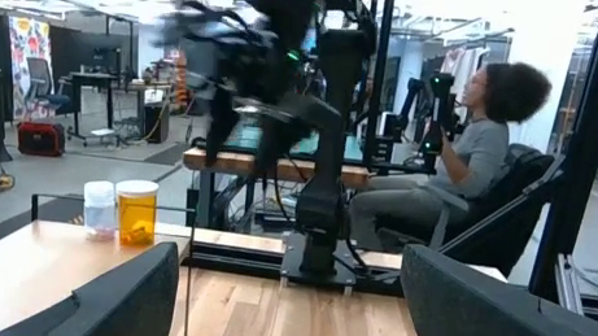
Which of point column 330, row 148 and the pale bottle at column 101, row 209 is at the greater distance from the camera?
Point column 330, row 148.
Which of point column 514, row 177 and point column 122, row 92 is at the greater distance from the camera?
Point column 122, row 92.
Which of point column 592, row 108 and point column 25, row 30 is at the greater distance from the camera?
Point column 25, row 30.
